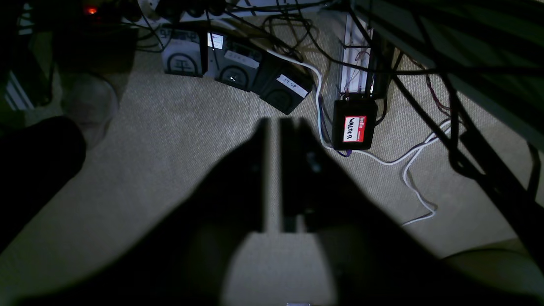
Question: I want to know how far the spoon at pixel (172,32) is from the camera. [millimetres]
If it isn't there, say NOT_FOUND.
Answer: NOT_FOUND

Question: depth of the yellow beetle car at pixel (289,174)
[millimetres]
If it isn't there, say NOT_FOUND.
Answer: NOT_FOUND

